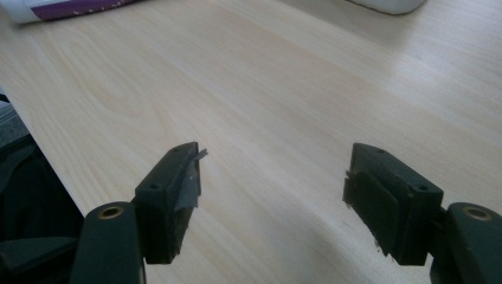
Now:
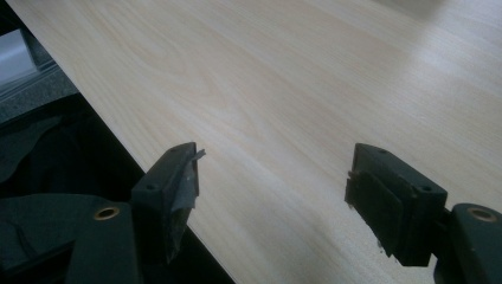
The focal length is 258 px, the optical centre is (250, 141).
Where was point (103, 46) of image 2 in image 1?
[62, 88]
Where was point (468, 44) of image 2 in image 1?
[434, 70]
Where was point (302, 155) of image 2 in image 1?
[255, 205]
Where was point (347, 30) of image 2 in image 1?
[310, 60]
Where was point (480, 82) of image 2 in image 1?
[445, 113]
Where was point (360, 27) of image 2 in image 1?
[323, 56]
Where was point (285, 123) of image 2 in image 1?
[240, 168]
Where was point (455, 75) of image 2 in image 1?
[420, 105]
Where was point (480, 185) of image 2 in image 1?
hidden
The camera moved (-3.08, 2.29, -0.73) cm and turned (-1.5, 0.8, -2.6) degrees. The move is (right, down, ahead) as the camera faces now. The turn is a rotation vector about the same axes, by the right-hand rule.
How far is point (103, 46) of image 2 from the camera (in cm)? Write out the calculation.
Match in image 1: (62, 88)
Lens distortion: small
Without the rotation = (62, 88) rotated by (1.5, -0.8, 2.6) degrees = (58, 72)
Shift in x = 58 − 103 = -45 px
Pixels from centre = 58 − 250 = -192 px
Depth = (focal length × move right − pixels from centre × move ahead) ÷ shift = (258 × (-3.08) − (-192) × (-0.73)) ÷ (-45) = (-794.64 − 140.16) ÷ (-45) = -934.8 ÷ (-45) = 20.8 cm
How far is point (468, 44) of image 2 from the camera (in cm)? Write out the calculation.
Match in image 1: (434, 70)
Lens distortion: small
Without the rotation = (434, 70) rotated by (1.5, -0.8, 2.6) degrees = (433, 72)
Shift in x = 433 − 468 = -35 px
Pixels from centre = 433 − 250 = 183 px
Depth = (focal length × move right − pixels from centre × move ahead) ÷ shift = (258 × (-3.08) − 183 × (-0.73)) ÷ (-35) = (-794.64 − (-133.59)) ÷ (-35) = -661.05 ÷ (-35) = 18.9 cm
